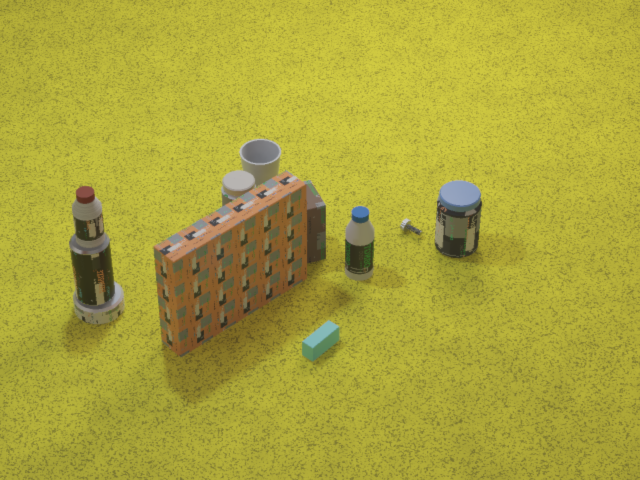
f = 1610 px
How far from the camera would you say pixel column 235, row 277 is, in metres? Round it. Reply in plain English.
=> That's 2.6 meters.
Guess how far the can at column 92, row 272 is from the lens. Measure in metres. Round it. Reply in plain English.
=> It's about 2.6 meters away.
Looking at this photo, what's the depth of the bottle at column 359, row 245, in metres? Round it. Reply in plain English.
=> 2.7 meters from the camera.
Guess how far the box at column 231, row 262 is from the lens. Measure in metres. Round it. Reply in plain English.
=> The camera is 2.6 meters from the box at column 231, row 262.
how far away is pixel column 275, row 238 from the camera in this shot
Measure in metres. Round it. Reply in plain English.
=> 2.7 meters from the camera.
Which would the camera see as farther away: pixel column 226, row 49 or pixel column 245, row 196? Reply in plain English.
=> Pixel column 226, row 49 is more distant.
